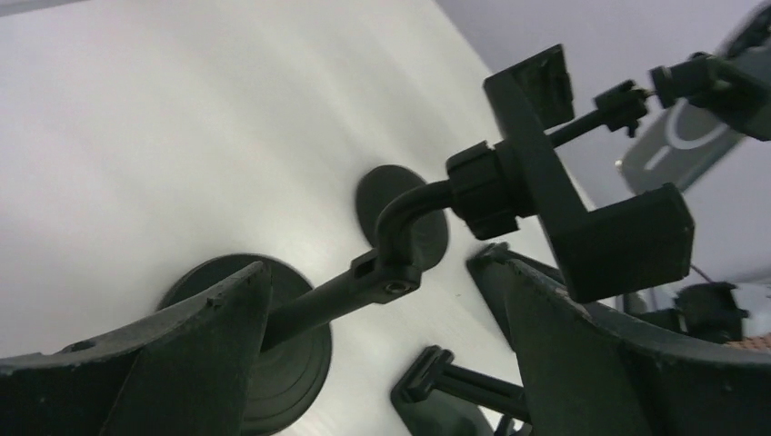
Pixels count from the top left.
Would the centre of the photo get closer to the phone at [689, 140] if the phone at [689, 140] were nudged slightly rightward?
no
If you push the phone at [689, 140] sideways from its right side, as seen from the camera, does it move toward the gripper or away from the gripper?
toward the gripper
